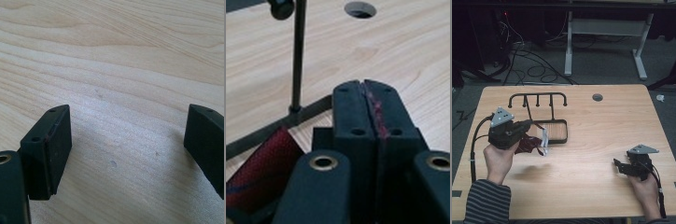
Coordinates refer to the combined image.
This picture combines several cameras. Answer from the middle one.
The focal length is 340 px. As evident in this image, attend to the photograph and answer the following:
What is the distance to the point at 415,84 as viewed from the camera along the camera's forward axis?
1.336 feet

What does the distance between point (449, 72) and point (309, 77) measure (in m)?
0.18

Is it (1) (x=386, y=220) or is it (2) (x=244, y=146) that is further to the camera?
(2) (x=244, y=146)

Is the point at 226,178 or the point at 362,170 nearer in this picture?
the point at 362,170

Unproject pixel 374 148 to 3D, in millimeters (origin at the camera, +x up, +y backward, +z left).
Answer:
(-9, -82, -9)

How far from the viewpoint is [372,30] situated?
1.561ft

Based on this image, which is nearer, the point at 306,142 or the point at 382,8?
the point at 306,142

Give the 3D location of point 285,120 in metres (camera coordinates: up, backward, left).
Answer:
(-0.008, -0.320, 0.050)

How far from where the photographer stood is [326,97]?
13.46 inches

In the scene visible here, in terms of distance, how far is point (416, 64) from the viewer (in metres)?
0.43

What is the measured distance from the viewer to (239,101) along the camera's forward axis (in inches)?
14.27

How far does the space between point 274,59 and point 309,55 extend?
0.04 metres

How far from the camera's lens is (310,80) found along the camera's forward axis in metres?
0.40

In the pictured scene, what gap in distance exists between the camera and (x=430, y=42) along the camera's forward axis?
0.47m

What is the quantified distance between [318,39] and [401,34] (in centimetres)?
11.9

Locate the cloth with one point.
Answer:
[256, 173]

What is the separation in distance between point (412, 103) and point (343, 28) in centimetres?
15.8

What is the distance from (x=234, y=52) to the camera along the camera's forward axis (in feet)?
1.36
